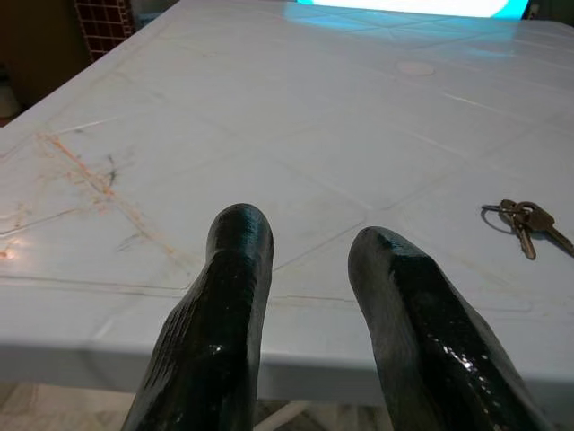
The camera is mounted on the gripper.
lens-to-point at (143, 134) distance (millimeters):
312
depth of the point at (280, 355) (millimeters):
165
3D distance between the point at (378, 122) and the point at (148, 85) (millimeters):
246
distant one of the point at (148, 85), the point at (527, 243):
point at (148, 85)
